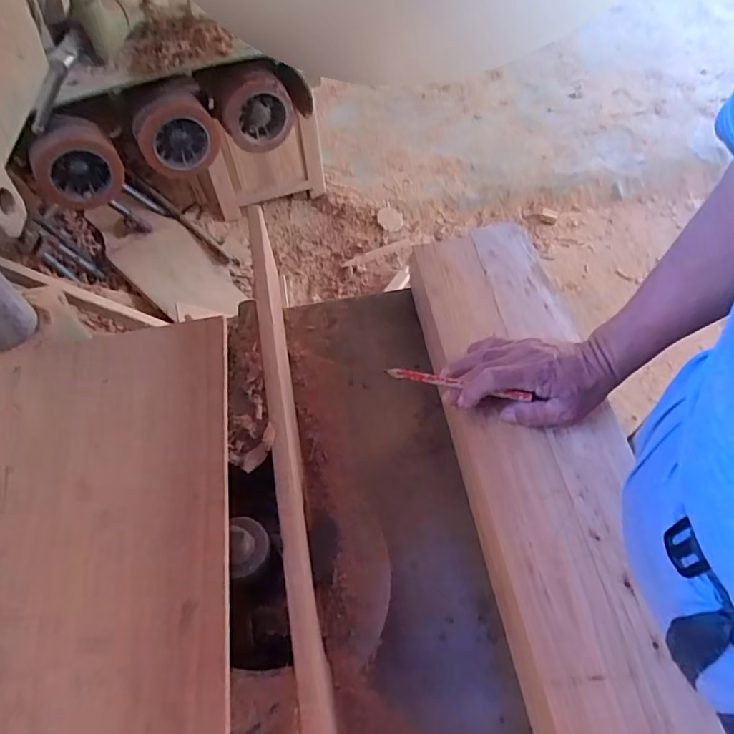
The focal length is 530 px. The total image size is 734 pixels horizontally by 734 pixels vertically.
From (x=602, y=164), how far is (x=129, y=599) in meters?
1.912

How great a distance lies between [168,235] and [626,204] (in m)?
1.595

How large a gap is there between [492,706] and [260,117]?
2.729 feet

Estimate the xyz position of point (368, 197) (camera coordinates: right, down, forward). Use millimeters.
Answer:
(4, -581, 1801)

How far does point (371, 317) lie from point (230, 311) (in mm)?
1073

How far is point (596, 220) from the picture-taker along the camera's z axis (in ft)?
6.085

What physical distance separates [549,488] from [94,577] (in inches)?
15.40

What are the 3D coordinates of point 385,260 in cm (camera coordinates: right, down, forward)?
(6.0, -34.9, 173.3)

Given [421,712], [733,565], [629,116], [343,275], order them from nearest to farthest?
[733,565] < [421,712] < [343,275] < [629,116]

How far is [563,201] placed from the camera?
1.785 meters

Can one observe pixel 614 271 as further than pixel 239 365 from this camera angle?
Yes

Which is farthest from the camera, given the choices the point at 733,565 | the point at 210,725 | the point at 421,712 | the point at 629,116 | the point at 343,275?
the point at 629,116

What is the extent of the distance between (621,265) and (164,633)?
1822 millimetres

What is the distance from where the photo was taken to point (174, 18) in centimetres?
74.6

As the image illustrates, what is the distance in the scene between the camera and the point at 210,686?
34.0 cm

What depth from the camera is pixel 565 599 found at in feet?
1.472

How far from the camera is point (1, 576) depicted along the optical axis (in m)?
0.391

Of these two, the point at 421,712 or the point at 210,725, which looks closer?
the point at 210,725

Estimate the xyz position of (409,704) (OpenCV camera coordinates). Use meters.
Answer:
(0.039, 0.307, 0.479)

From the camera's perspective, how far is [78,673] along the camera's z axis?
35.2cm

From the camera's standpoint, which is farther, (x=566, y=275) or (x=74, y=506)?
(x=566, y=275)

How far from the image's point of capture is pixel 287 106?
32.97 inches

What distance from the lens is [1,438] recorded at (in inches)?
17.84
